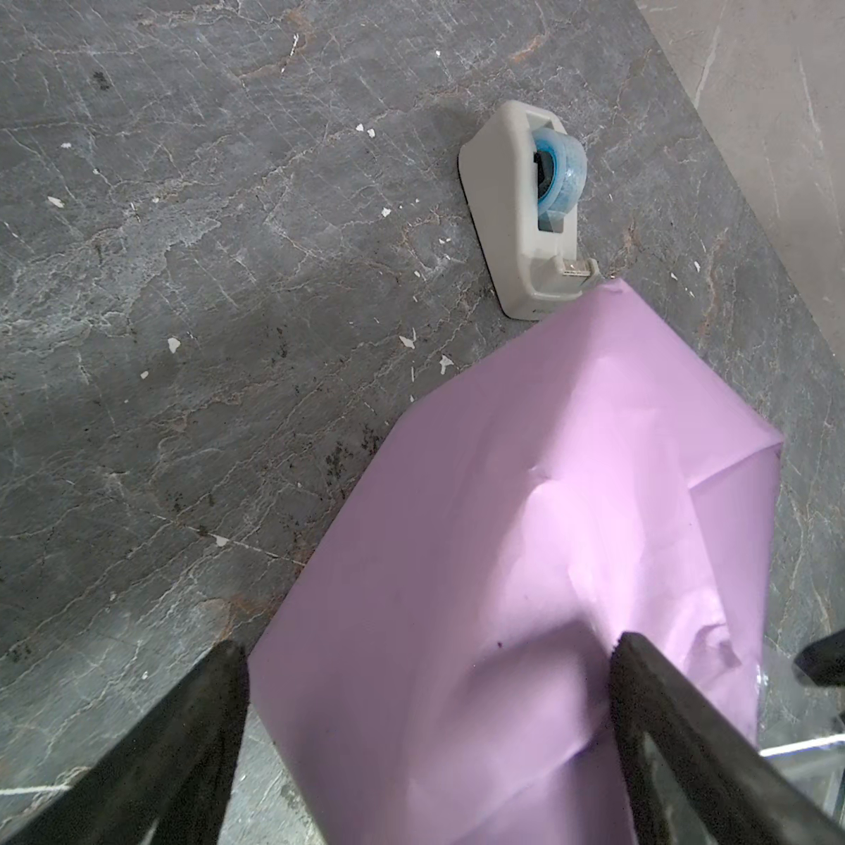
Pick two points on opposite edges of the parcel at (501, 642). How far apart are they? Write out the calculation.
Actual size ≈ 14.2 cm
Edge pixels: (308, 807), (764, 419)
Size in the image = √((764 − 308)² + (807 − 419)²) = 599 px
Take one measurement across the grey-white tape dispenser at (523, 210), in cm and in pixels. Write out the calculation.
Actual size ≈ 6.6 cm
Edge pixels: (474, 226), (581, 192)
Size in the image = √((581 − 474)² + (226 − 192)²) = 112 px
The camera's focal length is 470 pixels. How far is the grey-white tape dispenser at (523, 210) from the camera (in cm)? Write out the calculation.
Distance = focal length × actual size / size in the image = 470 × 6.6 / 112 = 27.7 cm
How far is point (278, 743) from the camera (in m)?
0.11
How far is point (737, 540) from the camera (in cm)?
11.6
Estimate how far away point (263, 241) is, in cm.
23.0
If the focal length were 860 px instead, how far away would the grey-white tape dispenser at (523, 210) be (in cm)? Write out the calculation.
Distance = focal length × actual size / size in the image = 860 × 6.6 / 112 = 50.7 cm
